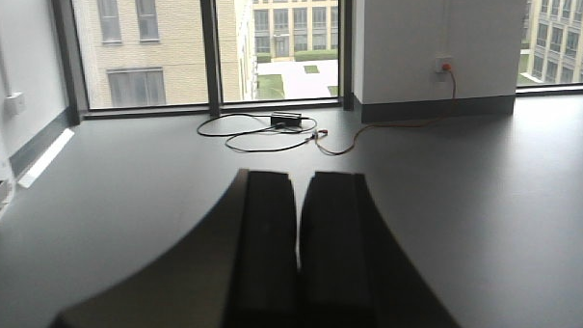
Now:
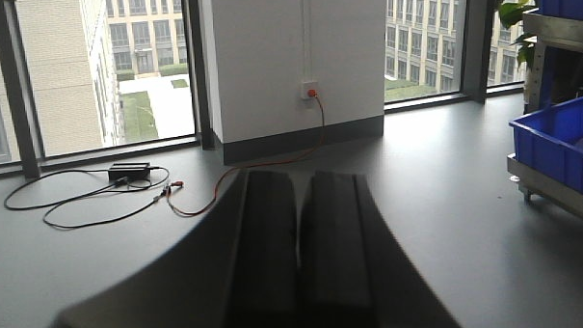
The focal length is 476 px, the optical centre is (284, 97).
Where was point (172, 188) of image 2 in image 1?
[319, 134]
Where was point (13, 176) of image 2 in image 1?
[201, 113]
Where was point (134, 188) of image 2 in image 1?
[290, 131]
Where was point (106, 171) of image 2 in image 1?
[269, 116]
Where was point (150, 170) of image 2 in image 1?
[302, 119]
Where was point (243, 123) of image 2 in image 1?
[385, 87]
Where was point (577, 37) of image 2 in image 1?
out of view
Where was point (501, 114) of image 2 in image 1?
out of view
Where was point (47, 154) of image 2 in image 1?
[223, 98]
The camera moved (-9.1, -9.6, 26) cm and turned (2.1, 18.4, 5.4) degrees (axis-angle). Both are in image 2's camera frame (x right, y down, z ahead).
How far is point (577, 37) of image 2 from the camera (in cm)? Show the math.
Match in image 1: out of view, so can't triangulate
Depth ≈ 146.9 cm
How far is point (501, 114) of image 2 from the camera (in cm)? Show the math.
Match in image 1: out of view, so can't triangulate
Depth ≈ 295.3 cm
